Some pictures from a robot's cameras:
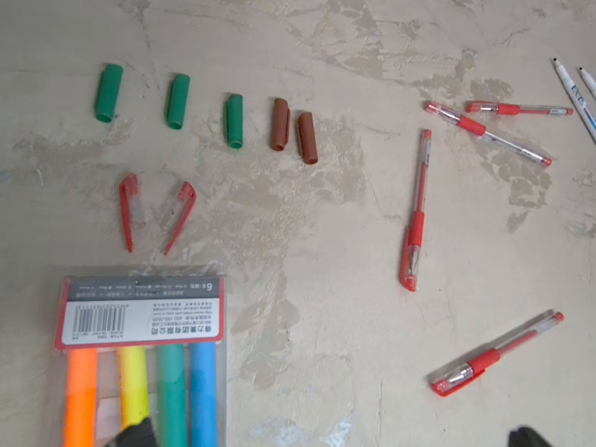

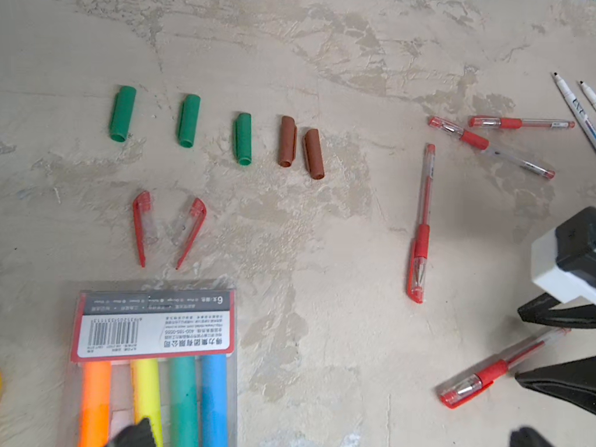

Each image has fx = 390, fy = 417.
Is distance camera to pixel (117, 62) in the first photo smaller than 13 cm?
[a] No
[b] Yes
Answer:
a
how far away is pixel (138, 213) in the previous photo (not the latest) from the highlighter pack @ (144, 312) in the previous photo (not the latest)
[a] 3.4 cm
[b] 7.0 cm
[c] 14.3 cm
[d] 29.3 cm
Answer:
b
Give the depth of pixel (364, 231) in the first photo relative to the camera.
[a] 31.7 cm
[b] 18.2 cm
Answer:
a
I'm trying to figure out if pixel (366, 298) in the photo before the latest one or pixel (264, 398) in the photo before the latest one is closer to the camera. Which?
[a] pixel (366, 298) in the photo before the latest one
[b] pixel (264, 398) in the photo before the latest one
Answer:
b
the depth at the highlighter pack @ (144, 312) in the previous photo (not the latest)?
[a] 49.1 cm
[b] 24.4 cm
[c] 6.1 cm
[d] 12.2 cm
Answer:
b
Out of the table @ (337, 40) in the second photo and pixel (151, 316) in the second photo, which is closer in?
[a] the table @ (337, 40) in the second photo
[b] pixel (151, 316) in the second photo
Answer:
b
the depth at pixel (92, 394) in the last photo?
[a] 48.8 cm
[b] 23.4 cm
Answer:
b
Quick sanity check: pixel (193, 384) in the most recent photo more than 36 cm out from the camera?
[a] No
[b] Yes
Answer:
a
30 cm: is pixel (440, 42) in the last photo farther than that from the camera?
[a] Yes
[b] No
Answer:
a
